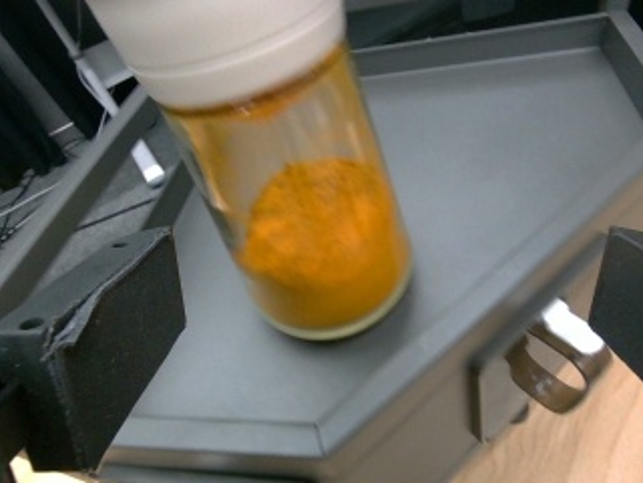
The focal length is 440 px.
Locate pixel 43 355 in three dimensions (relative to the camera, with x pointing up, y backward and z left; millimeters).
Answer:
(-15, -58, 36)

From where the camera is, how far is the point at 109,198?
5.423ft

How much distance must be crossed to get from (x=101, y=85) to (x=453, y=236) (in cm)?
184.5

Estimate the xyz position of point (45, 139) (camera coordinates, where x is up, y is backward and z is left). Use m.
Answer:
(0.415, -1.849, 1.126)

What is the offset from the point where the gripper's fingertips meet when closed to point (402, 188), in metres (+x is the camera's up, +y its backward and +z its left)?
(0.031, -0.123, -0.027)

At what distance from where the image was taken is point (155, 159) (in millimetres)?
1682

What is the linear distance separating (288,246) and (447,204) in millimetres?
98

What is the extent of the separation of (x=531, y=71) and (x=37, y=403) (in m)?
0.292

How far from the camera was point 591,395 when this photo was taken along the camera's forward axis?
211 mm

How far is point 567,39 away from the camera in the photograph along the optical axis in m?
0.256

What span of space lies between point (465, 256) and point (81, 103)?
2.048 m

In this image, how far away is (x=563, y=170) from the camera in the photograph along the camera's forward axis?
0.671 feet

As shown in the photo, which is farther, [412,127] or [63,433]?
[412,127]

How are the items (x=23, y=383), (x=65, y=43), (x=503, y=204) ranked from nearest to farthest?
1. (x=23, y=383)
2. (x=503, y=204)
3. (x=65, y=43)

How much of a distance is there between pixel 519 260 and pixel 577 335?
0.096 ft

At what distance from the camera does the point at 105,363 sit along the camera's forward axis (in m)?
0.069

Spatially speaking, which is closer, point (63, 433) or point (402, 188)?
point (63, 433)

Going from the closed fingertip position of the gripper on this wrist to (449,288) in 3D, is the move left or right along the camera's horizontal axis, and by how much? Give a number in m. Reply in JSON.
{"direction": "right", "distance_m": 0.037}

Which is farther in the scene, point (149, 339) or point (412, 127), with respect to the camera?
point (412, 127)

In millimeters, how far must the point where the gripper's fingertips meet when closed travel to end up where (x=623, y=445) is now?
177

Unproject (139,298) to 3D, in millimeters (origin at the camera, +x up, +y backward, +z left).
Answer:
(-10, -77, 31)

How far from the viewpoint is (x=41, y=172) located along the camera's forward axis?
1844 millimetres

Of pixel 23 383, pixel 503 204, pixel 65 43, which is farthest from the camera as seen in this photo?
pixel 65 43

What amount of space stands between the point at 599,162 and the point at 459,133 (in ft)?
0.249

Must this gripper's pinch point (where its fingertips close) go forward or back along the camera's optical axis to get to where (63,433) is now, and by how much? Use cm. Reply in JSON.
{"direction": "back", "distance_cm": 4.8}

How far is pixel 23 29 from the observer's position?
5.535 ft

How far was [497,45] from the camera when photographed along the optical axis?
0.278 meters
